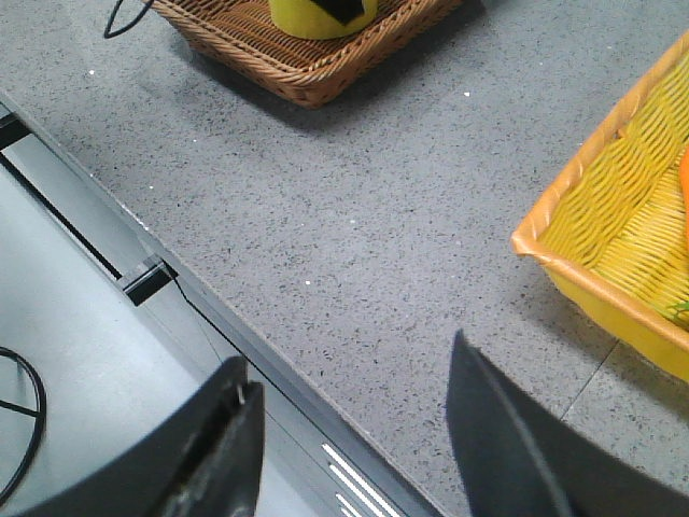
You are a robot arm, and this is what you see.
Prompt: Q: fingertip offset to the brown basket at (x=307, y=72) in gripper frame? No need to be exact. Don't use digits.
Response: Left by thirty-one millimetres / up by fifty-two millimetres / forward by three hundred thirty-one millimetres

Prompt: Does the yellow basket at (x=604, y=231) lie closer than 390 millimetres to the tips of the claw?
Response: Yes

